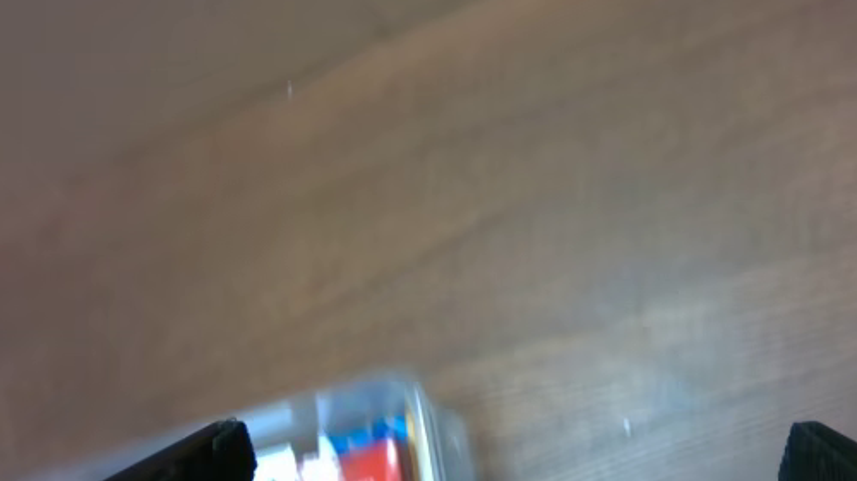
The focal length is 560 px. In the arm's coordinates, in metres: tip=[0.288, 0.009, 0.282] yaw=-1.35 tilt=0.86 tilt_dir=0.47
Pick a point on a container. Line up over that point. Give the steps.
Container: at (329, 425)
Spot straight below the gripper: (637, 476)
Offset right in the image ≈ -0.218 m
Offset up in the image ≈ 0.035 m
Image right, in the arm's axes = (cos(yaw), sin(yaw)) = (cos(-1.35), sin(-1.35)) = (0.219, -0.976)
Image up, in the arm's axes = (-sin(yaw), cos(yaw)) = (0.976, 0.219)
Move = offset right × image right + offset up × image up = -0.218 × (0.219, -0.976) + 0.035 × (0.976, 0.219) = (-0.014, 0.220) m
Target = tip + move = (0.288, 0.009) + (-0.014, 0.220) = (0.274, 0.229) m
Distance to move = √((-0.014)² + 0.220²) = 0.220 m
Lined up to begin with (within 0.02 m)? 0.220 ≥ 0.02, so no
